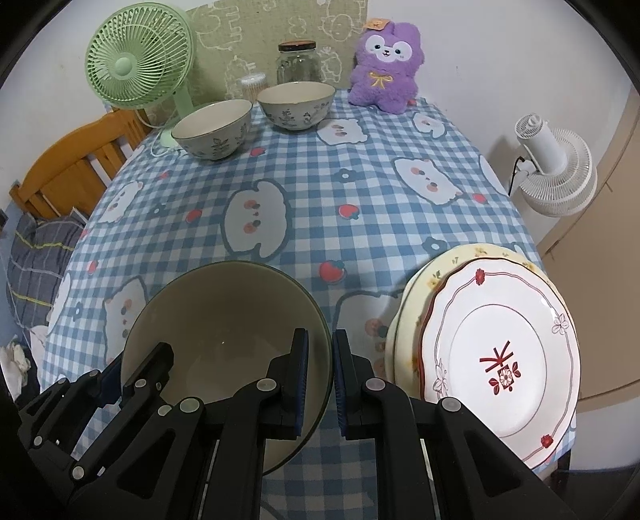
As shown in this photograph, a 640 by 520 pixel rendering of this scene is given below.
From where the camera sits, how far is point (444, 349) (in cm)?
14.8

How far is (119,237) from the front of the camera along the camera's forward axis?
26.8cm

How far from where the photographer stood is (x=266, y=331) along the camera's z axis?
0.520ft

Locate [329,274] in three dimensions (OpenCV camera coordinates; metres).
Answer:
(0.011, 0.000, 0.228)

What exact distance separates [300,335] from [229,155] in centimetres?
34.0

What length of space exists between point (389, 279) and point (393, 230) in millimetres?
61

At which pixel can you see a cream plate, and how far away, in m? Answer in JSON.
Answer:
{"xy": [452, 260], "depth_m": 0.183}

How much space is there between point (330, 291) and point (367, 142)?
25.7 centimetres

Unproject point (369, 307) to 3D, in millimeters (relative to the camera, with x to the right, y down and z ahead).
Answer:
(45, 29, 210)

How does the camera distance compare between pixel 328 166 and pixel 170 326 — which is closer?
pixel 170 326

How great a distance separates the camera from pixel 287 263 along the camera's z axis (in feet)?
0.773

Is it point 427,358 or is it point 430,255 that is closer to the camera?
point 427,358

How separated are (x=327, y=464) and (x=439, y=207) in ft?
0.960

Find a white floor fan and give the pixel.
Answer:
(554, 168)

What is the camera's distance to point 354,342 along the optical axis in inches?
7.72

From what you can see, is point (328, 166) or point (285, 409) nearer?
point (285, 409)

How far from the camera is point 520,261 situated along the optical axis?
17.9 centimetres

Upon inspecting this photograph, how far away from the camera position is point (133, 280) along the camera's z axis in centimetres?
23.2

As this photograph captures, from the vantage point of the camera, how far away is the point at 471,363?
0.506ft
